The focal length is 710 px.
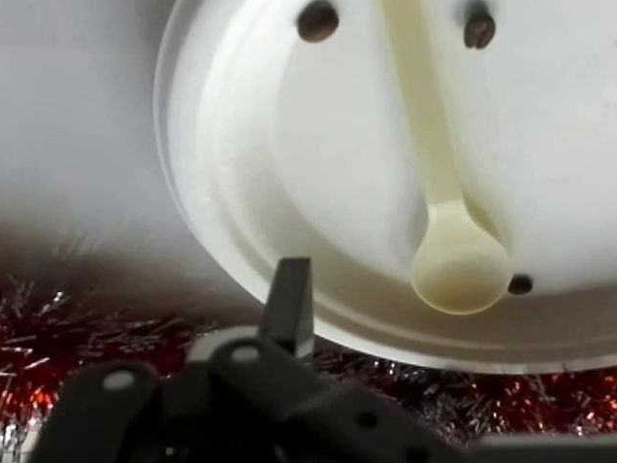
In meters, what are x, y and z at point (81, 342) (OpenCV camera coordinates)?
(-0.089, 0.043, 0.293)

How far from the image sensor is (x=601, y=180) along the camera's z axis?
219 millimetres

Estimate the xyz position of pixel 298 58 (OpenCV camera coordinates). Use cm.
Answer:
(-0.3, -4.7, 19.1)

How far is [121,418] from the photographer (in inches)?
4.05

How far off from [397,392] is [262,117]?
148 millimetres

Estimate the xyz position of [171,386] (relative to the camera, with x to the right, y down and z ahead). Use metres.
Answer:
(-0.022, 0.025, 0.118)

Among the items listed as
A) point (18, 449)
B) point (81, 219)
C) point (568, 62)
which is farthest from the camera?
point (18, 449)

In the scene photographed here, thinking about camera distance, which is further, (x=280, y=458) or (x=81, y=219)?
(x=81, y=219)

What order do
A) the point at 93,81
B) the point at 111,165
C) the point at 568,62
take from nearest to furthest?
the point at 568,62 < the point at 93,81 < the point at 111,165

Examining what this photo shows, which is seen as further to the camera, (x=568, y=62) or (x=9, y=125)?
(x=9, y=125)

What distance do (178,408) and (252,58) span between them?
3.95 inches

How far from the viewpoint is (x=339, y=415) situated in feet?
0.307

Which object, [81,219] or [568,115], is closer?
[568,115]

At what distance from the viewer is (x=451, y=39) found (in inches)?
7.20

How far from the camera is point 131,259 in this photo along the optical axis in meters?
0.278

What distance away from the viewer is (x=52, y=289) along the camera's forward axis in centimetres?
29.9

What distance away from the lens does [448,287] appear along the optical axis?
0.835 feet

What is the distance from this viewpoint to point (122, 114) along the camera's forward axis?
221 mm

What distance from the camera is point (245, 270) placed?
23.6 centimetres

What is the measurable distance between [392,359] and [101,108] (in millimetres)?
139

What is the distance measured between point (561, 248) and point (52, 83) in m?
0.175

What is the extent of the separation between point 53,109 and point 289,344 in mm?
134

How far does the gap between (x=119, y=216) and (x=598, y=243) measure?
16.9 centimetres
